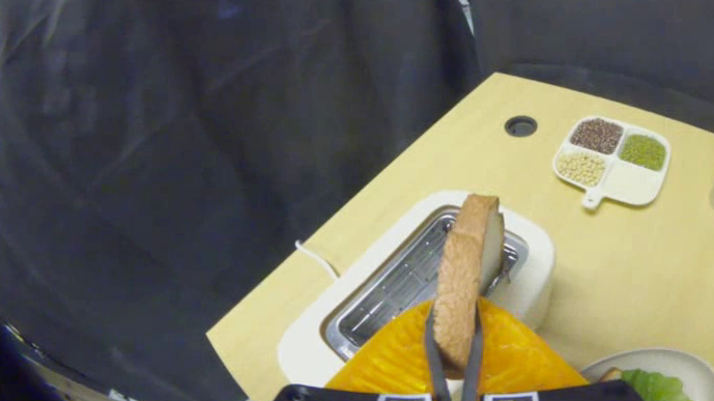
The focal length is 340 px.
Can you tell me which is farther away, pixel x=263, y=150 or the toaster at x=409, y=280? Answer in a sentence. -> Checking pixel x=263, y=150 against the toaster at x=409, y=280, the farther from the camera turns out to be pixel x=263, y=150.
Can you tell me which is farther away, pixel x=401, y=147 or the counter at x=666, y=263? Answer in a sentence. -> Checking pixel x=401, y=147 against the counter at x=666, y=263, the farther from the camera turns out to be pixel x=401, y=147.
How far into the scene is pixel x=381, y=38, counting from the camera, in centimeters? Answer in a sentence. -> The depth of pixel x=381, y=38 is 63.5 cm.
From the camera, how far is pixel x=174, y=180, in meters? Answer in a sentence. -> Looking through the camera, pixel x=174, y=180 is about 0.619 m away.
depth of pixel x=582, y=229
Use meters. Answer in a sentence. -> The distance from the camera to pixel x=582, y=229 is 0.335 m.
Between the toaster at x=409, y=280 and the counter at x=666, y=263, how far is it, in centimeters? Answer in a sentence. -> In the real scene, the counter at x=666, y=263 and the toaster at x=409, y=280 are separated by 29.7 cm, point to point.
